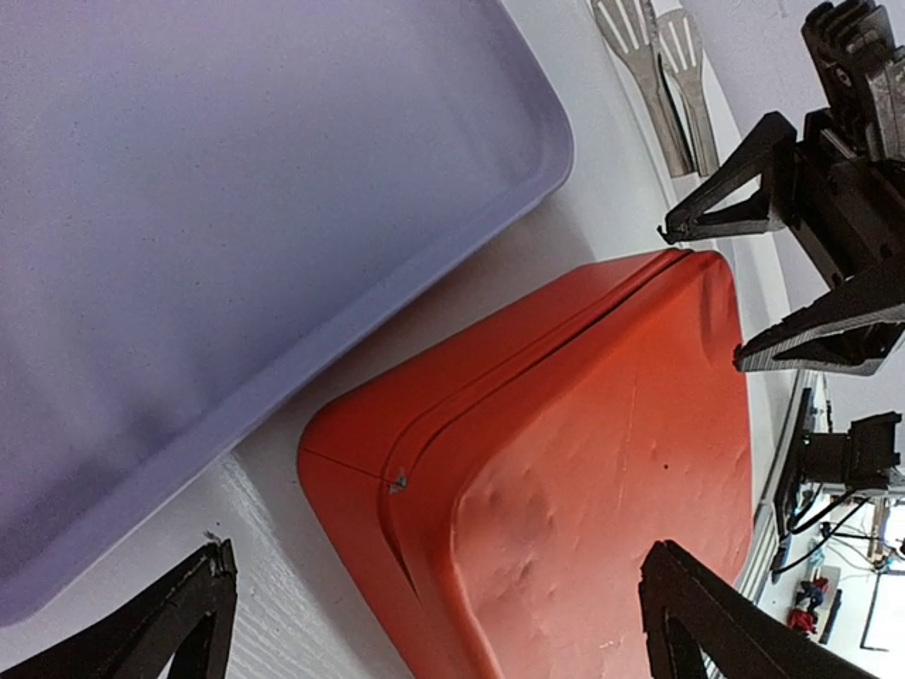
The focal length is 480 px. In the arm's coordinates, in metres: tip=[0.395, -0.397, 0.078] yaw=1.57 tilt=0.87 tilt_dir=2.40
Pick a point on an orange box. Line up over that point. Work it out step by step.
Orange box: at (495, 487)
Spot straight below the gripper: (432, 578)
Offset right in the image ≈ 0.012 m
Offset up in the image ≈ 0.020 m
Image right, in the arm's axes = (cos(yaw), sin(yaw)) = (cos(1.57), sin(1.57)) = (0.001, 1.000)
Image up, in the arm's axes = (-sin(yaw), cos(yaw)) = (-1.000, 0.001)
Move = offset right · image right + offset up · image up = 0.012 · (0.001, 1.000) + 0.020 · (-1.000, 0.001) = (-0.020, 0.012) m
Target = tip + move = (0.395, -0.397) + (-0.020, 0.012) = (0.375, -0.385) m
Distance to move = √((-0.020)² + 0.012²) = 0.023 m
Lined up already (within 0.02 m)? 0.023 ≥ 0.02, so no
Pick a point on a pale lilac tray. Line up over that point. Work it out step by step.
Pale lilac tray: at (236, 177)
Spot straight below the gripper: (432, 578)
Offset right in the image ≈ -0.033 m
Offset up in the image ≈ 0.105 m
Image right, in the arm's axes = (cos(yaw), sin(yaw)) = (cos(1.57), sin(1.57)) = (0.001, 1.000)
Image up, in the arm's axes = (-sin(yaw), cos(yaw)) = (-1.000, 0.001)
Move = offset right · image right + offset up · image up = -0.033 · (0.001, 1.000) + 0.105 · (-1.000, 0.001) = (-0.105, -0.033) m
Target = tip + move = (0.395, -0.397) + (-0.105, -0.033) = (0.290, -0.430) m
Distance to move = √((-0.105)² + (-0.033)²) = 0.110 m
Lined up already (within 0.02 m)? 0.110 ≥ 0.02, so no
